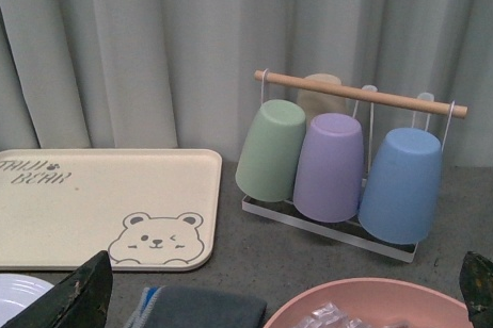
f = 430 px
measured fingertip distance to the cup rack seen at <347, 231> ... 44.1 centimeters
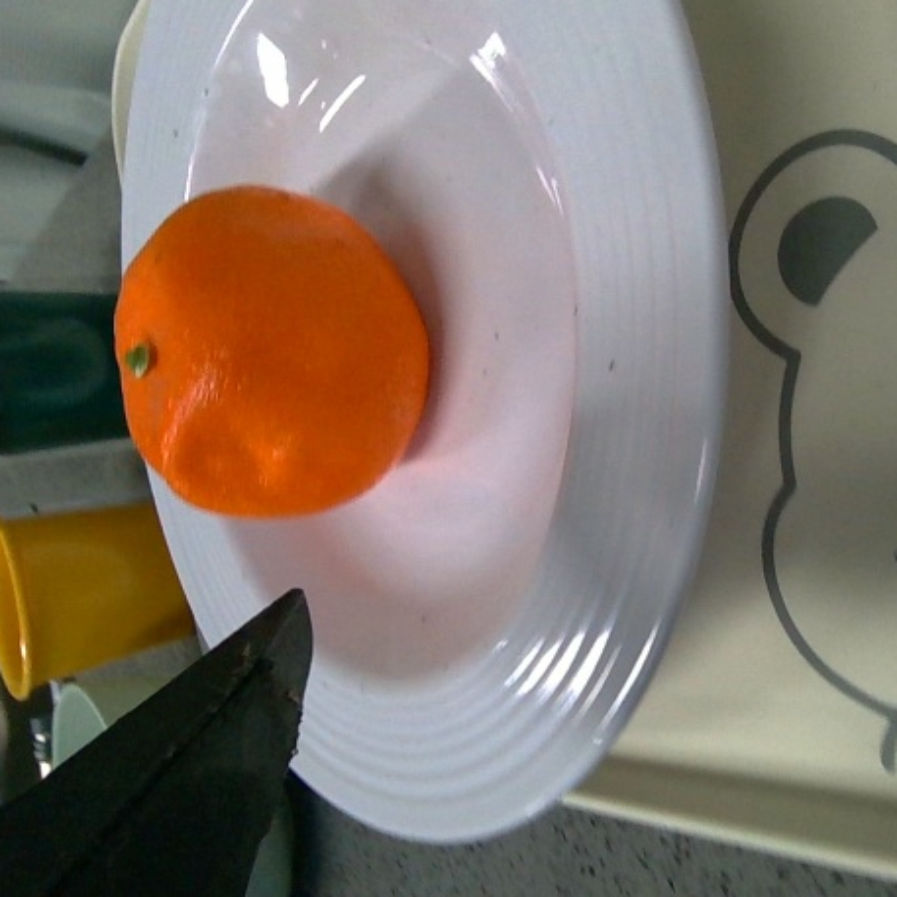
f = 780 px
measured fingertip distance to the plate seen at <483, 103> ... 11.2 centimeters
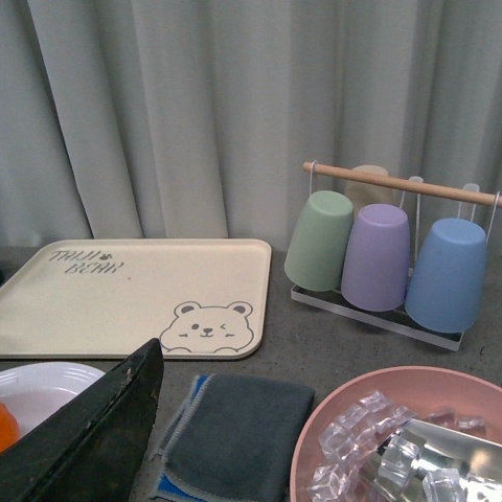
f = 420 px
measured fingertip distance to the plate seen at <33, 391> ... 44.0 centimeters
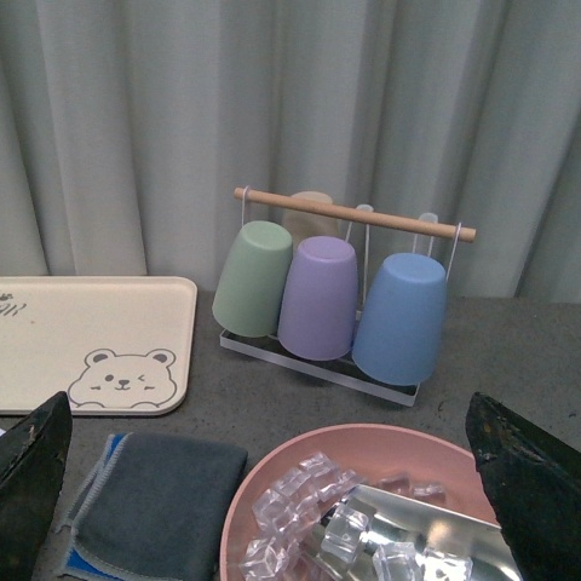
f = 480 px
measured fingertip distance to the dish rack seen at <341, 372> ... 44.1 centimeters
